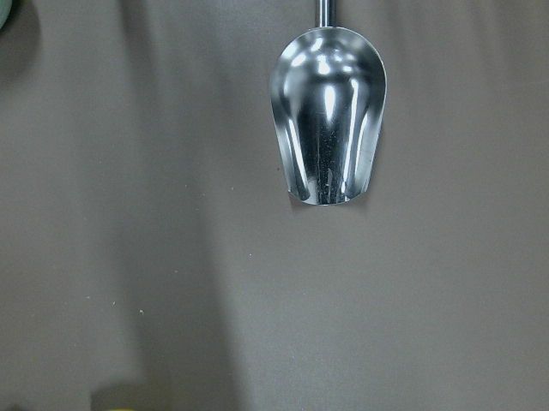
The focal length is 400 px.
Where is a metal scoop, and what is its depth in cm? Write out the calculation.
Position in the image: (328, 86)
Endpoints: (272, 102), (383, 102)
Apparent size = 383 − 272 = 111 px
Real size ≈ 9.3 cm
Depth = focal length × real size ÷ apparent size = 400 × 9.3 ÷ 111 = 33.5 cm
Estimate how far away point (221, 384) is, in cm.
36.3
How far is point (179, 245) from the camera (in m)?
0.364
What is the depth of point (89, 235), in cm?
36.6
